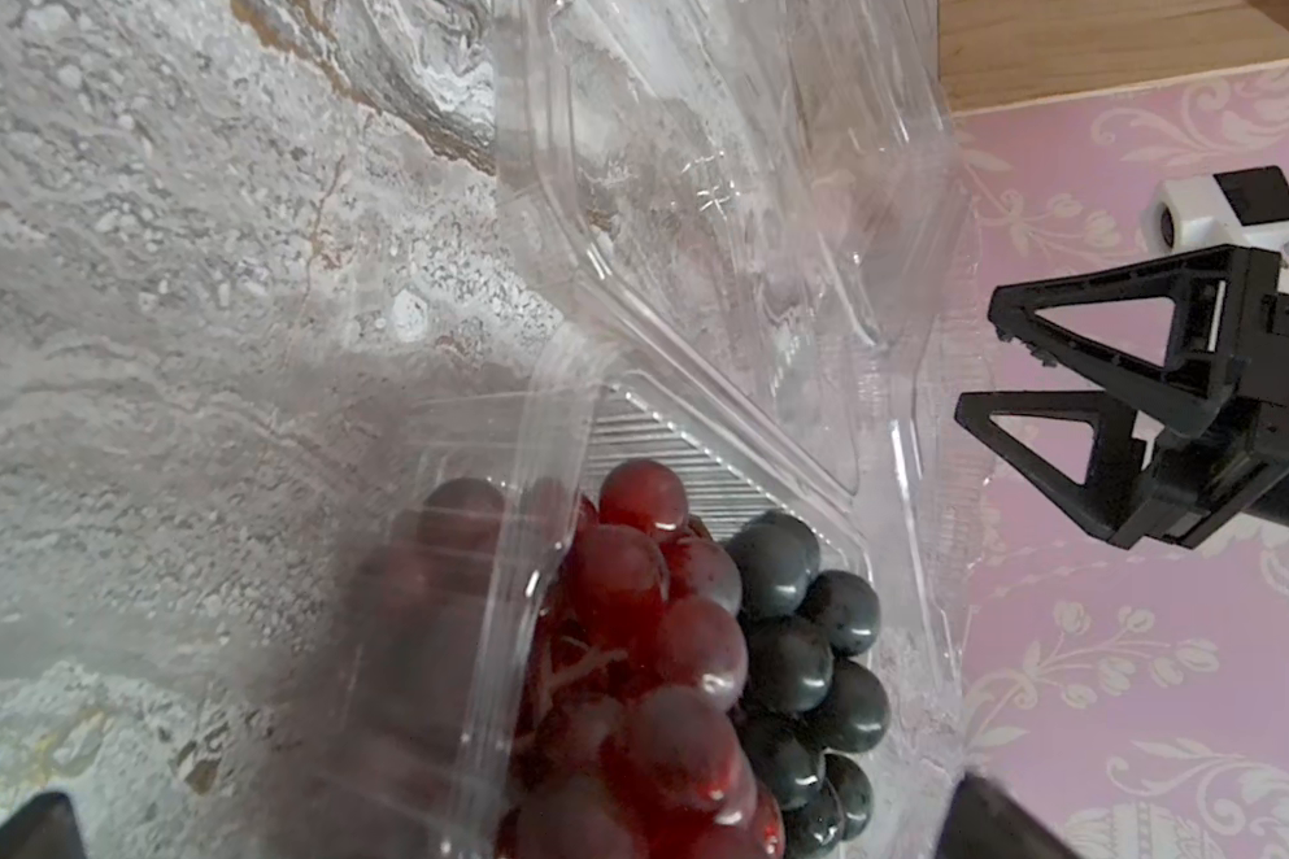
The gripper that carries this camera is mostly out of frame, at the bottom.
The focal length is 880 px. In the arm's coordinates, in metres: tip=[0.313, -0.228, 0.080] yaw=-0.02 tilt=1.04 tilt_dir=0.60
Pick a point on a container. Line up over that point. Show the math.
Container: at (728, 164)
Spot straight below the gripper: (159, 699)
Offset right in the image ≈ 0.223 m
Offset up in the image ≈ 0.119 m
Image right, in the arm's axes = (cos(yaw), sin(yaw)) = (cos(-0.02), sin(-0.02)) = (1.000, -0.020)
Image up, in the arm's axes = (-sin(yaw), cos(yaw)) = (0.020, 1.000)
Move = offset right × image right + offset up × image up = 0.223 × (1.000, -0.020) + 0.119 × (0.020, 1.000) = (0.225, 0.115) m
New position = tip + move = (0.313, -0.228) + (0.225, 0.115) = (0.538, -0.113) m
Distance to move = √(0.225² + 0.115²) = 0.253 m
Lined up before the move (within 0.02 m)? 0.253 ≥ 0.02, so no
